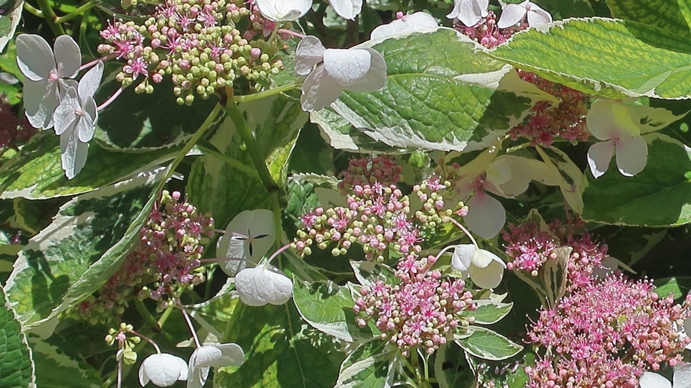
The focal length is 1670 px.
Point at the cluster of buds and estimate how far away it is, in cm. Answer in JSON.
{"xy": [190, 32], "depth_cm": 58.7}
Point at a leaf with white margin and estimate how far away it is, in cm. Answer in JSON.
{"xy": [429, 99], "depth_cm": 62.6}
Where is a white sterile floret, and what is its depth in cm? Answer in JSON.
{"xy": [78, 121], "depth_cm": 59.1}
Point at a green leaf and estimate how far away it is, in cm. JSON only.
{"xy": [617, 59], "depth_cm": 59.2}
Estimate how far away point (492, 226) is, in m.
0.630
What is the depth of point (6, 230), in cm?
72.7
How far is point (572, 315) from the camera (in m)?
0.607
